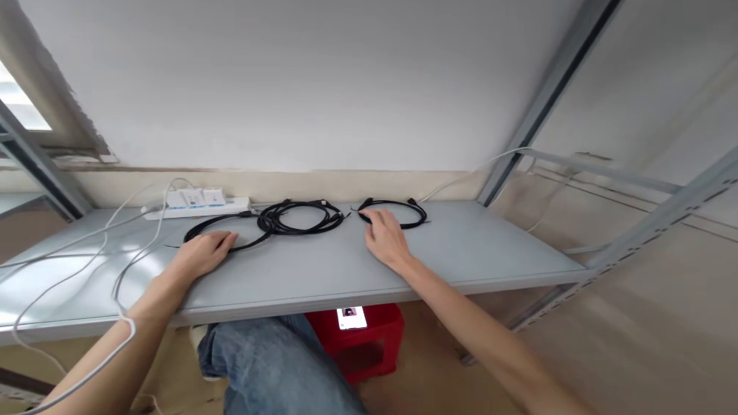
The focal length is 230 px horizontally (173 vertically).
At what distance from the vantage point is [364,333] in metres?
0.606

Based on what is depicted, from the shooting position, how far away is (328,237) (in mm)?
508

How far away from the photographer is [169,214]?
1.710ft

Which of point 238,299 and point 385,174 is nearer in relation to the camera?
point 238,299

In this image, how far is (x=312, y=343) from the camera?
1.384 ft

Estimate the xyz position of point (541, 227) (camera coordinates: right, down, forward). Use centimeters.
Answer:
(51.8, 8.5, 75.2)

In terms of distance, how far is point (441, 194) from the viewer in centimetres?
76.2

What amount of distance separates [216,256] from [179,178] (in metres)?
0.284

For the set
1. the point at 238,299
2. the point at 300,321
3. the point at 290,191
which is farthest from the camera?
the point at 290,191

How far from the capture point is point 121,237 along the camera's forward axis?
0.448 metres

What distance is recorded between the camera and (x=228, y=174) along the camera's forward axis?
0.575m

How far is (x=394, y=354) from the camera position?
0.752 m

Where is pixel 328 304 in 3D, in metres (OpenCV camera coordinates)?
(-0.066, 0.206, 0.359)

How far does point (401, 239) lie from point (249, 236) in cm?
31.2

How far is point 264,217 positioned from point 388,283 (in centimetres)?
35.8

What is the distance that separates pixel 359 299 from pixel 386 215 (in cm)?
20.2

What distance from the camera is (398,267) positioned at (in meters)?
0.407

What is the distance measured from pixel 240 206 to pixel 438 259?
507 mm

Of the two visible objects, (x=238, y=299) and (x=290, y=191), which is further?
(x=290, y=191)

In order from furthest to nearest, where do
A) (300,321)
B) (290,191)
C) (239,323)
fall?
(290,191), (300,321), (239,323)

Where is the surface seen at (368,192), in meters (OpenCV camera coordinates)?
(-0.002, -0.056, 0.698)

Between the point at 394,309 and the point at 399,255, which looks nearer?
the point at 399,255

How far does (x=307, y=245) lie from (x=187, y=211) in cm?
33.4
